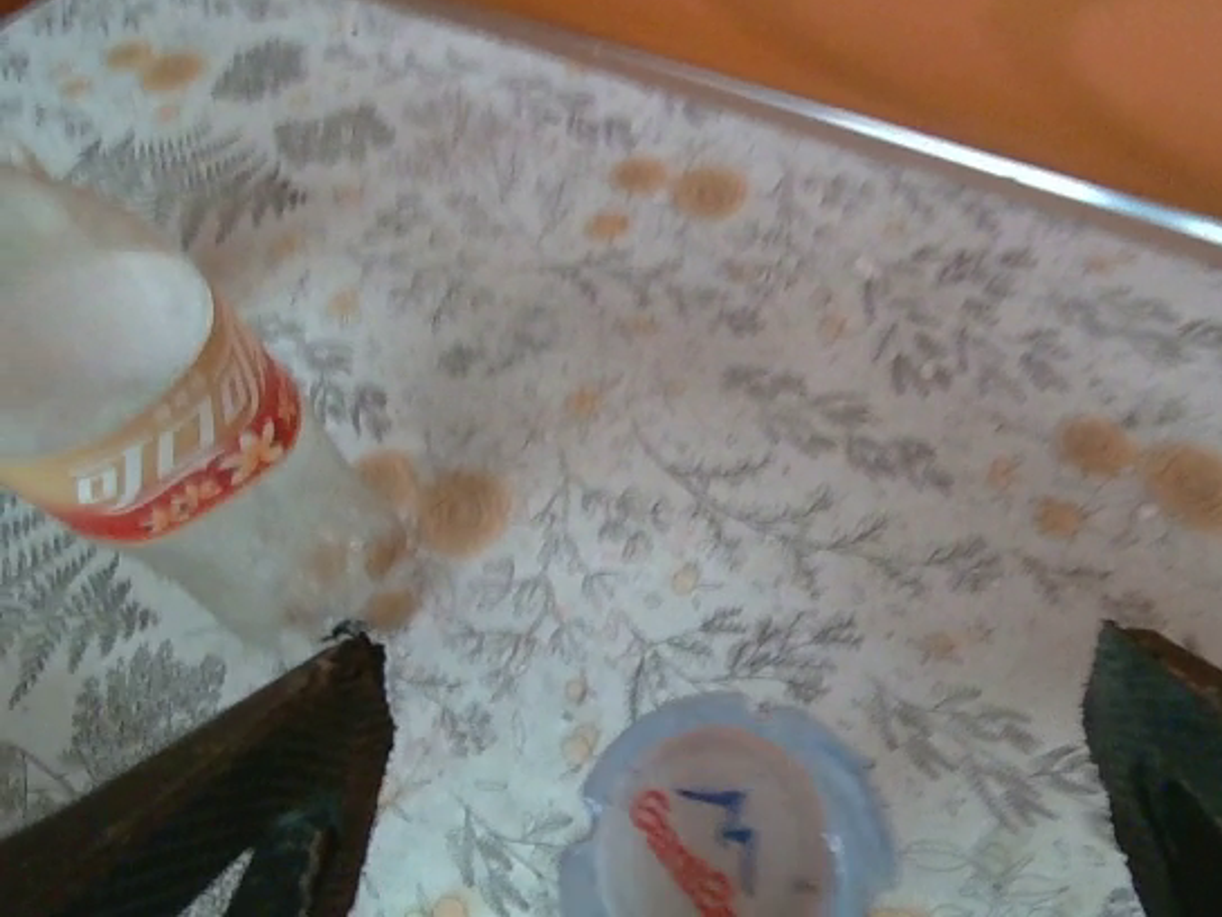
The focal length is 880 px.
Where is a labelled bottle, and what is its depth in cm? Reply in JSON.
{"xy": [158, 432], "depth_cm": 19.8}
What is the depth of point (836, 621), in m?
0.320
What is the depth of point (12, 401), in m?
0.179
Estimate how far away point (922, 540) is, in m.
0.336
